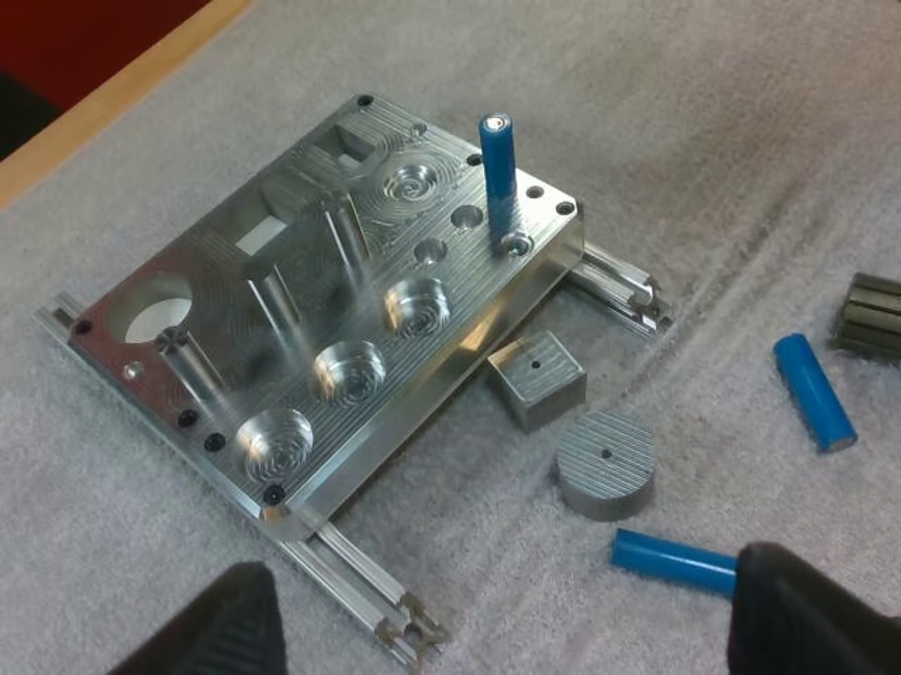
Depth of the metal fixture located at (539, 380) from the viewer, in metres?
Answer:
Around 0.457 metres.
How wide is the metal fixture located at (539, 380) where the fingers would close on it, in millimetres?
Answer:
I'd estimate 44 millimetres.
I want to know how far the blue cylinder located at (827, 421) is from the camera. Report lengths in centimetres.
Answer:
The camera is 43.9 centimetres from the blue cylinder located at (827, 421).
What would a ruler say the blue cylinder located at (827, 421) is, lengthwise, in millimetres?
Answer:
About 66 millimetres.
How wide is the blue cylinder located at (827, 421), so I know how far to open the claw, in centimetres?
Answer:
I'd estimate 1.8 centimetres.
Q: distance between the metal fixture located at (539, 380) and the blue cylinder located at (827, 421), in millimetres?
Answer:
Just about 147 millimetres.
